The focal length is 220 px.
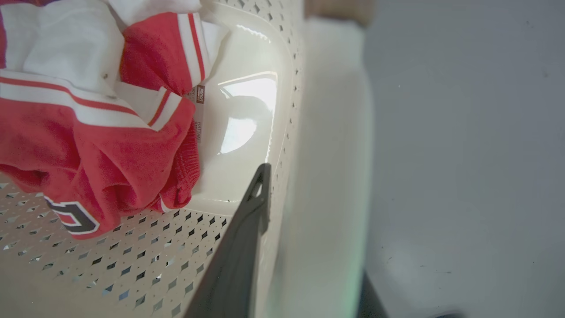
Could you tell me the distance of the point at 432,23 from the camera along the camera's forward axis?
348 millimetres

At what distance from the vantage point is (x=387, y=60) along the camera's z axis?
0.376 meters

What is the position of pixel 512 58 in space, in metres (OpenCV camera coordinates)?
(0.394, -0.165, 0.350)

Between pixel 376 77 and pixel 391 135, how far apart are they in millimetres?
110

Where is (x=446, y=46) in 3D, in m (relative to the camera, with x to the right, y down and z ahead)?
(0.278, -0.184, 0.356)

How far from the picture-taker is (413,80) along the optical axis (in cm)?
38.1

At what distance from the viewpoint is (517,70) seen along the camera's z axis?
35.3cm

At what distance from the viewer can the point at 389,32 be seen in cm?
36.1

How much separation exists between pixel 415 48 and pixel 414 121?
0.125 metres

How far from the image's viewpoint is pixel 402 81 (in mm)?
385

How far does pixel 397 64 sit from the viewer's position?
376 millimetres

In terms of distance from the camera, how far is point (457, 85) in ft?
1.231

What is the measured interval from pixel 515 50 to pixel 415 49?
168 mm

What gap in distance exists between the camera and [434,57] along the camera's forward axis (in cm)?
36.5

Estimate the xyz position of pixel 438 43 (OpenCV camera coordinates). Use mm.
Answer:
(265, -188, 356)
